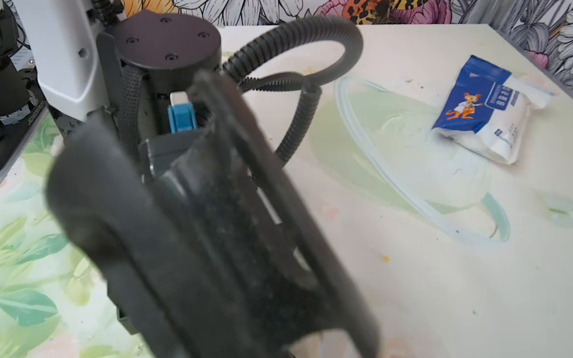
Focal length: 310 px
How big is the depth gap between the point at (411, 128) and the point at (138, 59) (inches)? Leave out the unit.
10.5
Estimate how far from the lens the point at (562, 155) is. Answer in inches. Leave out the unit.
16.3
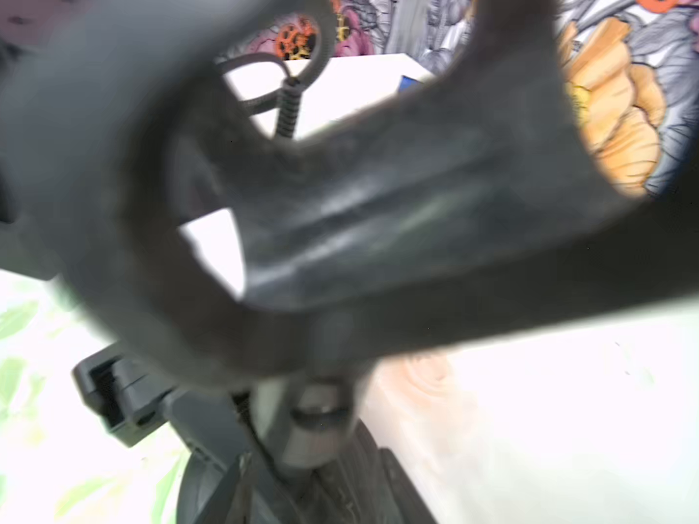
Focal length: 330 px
How big is the depth gap between the point at (341, 26) and the point at (606, 415) (inches)? Leave out the unit.
14.6
Estimate how far from the lens the point at (679, 407) is. Answer in inches. Leave out the unit.
10.3
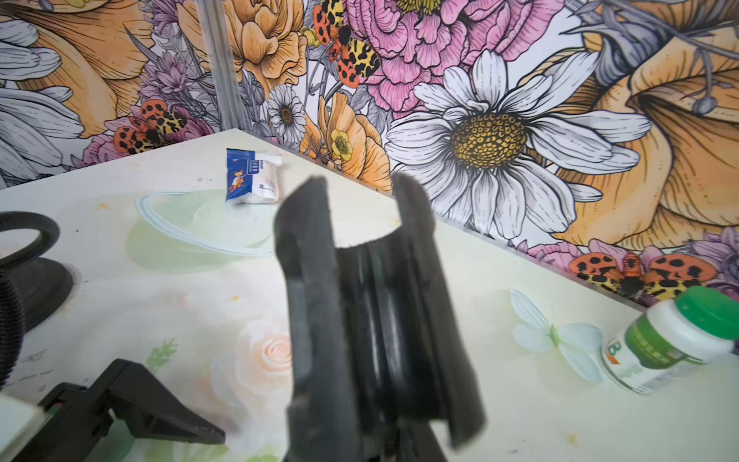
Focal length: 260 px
How big is the depth gap between the point at (249, 221) and the point at (581, 77) (inches)? Leave out the unit.
4.0
Estimate how far from the lens the point at (626, 409) is. Answer in inches. Leave out the unit.
9.7
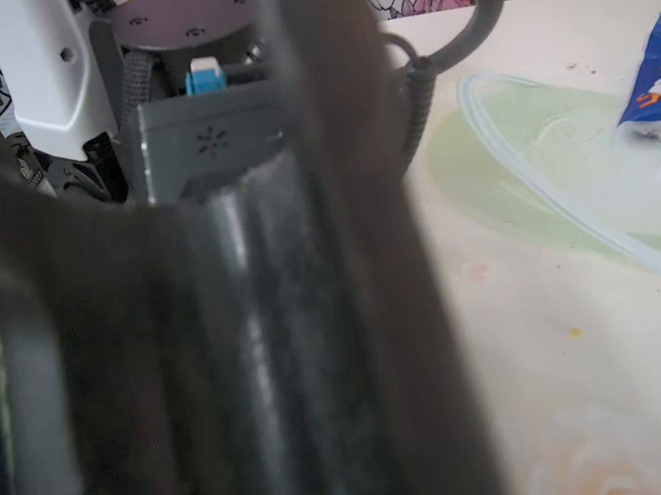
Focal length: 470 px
How big is the depth gap between the point at (634, 357) and the point at (150, 173) (inches)? Leave out the unit.
7.0
Estimate how far from the lens the point at (86, 130) is. Answer in inches. Leave out the unit.
7.9
